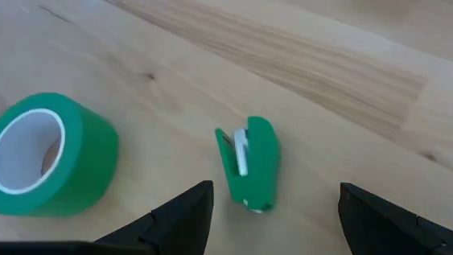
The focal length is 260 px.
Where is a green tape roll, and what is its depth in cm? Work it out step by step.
Pixel: (47, 120)
Edge pixels: (54, 93), (54, 215)
Size in the image = 215 - 93 = 122 px
Physical size ~ 6.1 cm
Distance = focal length * physical size / size in the image = 260 * 6.1 / 122 = 13.0 cm
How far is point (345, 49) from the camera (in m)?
0.13
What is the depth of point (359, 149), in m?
0.12
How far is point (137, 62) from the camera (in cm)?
16.2
